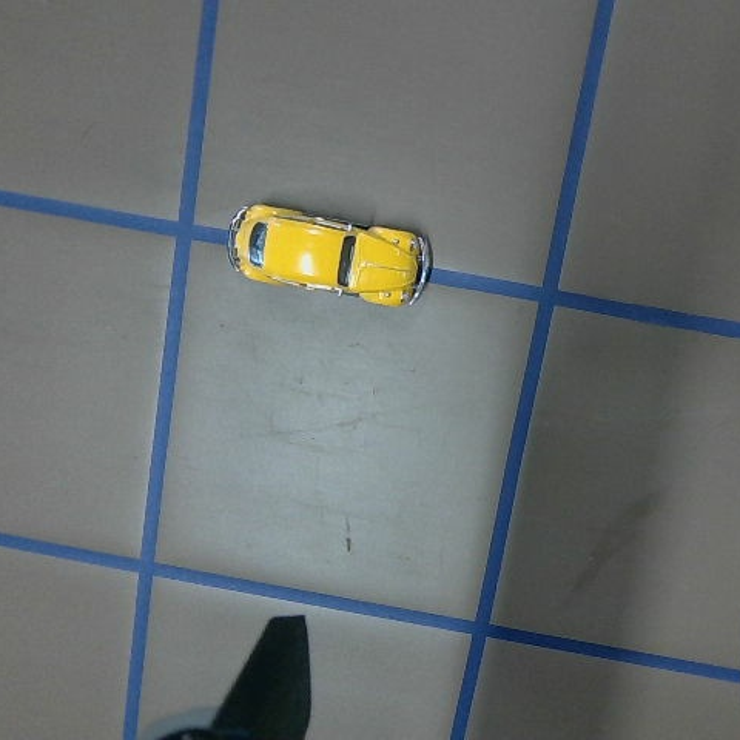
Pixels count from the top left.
How wide does the car measure (millimeters)?
45
How long is the car in actual size (millimeters)?
128
